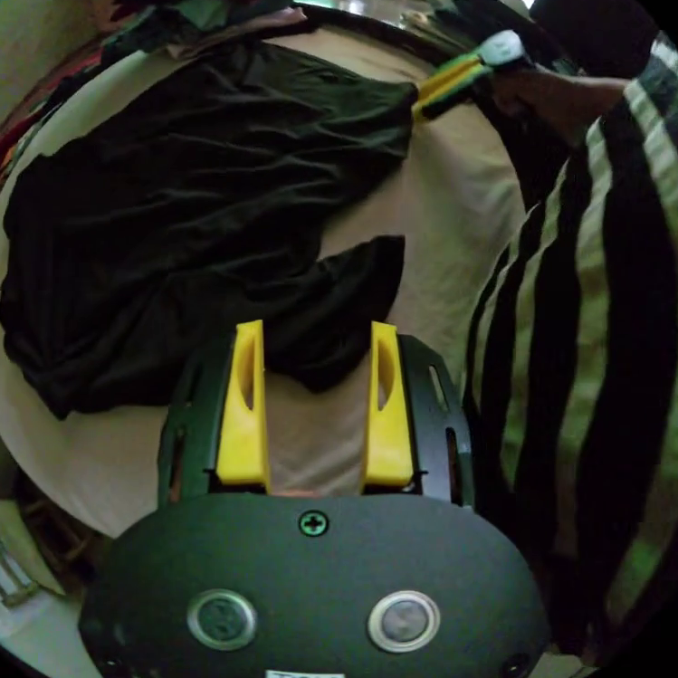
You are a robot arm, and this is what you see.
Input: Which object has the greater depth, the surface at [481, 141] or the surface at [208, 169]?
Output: The surface at [481, 141]
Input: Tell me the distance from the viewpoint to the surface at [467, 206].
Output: 28.7 cm
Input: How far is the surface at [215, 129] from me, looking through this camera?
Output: 23.4 cm
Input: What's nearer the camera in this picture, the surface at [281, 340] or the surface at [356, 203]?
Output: The surface at [281, 340]
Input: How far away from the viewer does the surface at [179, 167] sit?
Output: 22.7 cm
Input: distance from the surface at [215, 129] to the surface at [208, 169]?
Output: 7.0 cm
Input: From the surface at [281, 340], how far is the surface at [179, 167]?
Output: 25.2 cm
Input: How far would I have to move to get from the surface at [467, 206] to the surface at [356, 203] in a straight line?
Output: 15.6 cm
